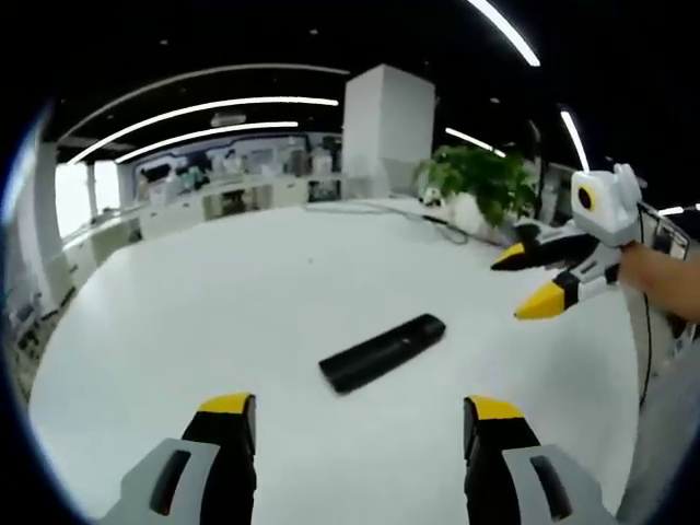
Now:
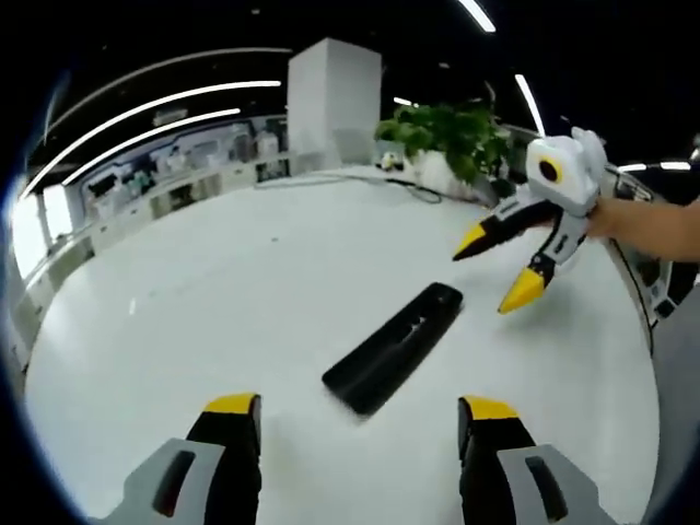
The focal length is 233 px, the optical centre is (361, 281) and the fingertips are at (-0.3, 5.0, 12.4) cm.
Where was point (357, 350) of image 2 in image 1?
[348, 351]
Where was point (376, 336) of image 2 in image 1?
[365, 345]
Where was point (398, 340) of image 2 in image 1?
[381, 351]
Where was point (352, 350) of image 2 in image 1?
[344, 350]
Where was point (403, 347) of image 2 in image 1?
[382, 356]
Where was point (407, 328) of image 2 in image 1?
[390, 344]
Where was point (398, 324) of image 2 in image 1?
[384, 340]
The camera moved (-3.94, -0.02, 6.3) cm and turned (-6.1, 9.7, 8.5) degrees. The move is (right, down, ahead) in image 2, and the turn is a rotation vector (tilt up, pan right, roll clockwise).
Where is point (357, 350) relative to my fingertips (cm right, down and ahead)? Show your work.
Match in image 1: (348, 351)
Lens distortion: small
Without the rotation = (348, 351) rotated by (6.1, -9.7, -8.5) degrees = (317, 330)
Disparity in x = 317 - 357 = -40 px
Pixels from centre = 317 - 361 = -44 px
Depth = (focal length * move right - pixels from centre * move ahead) / disparity = (233 * (-3.94) - (-44) * 6.3) / (-40) = (-918.02 - (-277.2)) / (-40) = -640.82 / (-40) = 16.0 cm
Right of the camera ≈ -0.3 cm
Down from the camera ≈ 4.9 cm
Offset = (right, down, depth) - fingertips = (-0.3, 4.9, 16.0) - (-0.3, 5.0, 12.4) = (0.0, -0.1, 3.6) cm
Would closing now pinch that exact spot? no
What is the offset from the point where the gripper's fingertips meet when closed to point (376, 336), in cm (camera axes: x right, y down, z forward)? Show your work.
Match in image 1: (365, 345)
Lens distortion: small
Without the rotation = (365, 345) rotated by (6.1, -9.7, -8.5) degrees = (333, 321)
Disparity in x = 333 - 376 = -43 px
Pixels from centre = 333 - 361 = -28 px
Depth = (focal length * move right - pixels from centre * move ahead) / disparity = (233 * (-3.94) - (-28) * 6.3) / (-43) = (-918.02 - (-176.4)) / (-43) = -741.62 / (-43) = 17.2 cm
Right of the camera = (x - centre x) * depth / focal length = (376 - 361) * 17.2 / 233 = 1.1 cm
Down from the camera = (y - centre y) * depth / focal length = (336 - 281) * 17.2 / 233 = 4.1 cm
Offset = (right, down, depth) - fingertips = (1.1, 4.1, 17.2) - (-0.3, 5.0, 12.4) = (1.4, -0.9, 4.8) cm
Would closing now pinch that exact spot? no
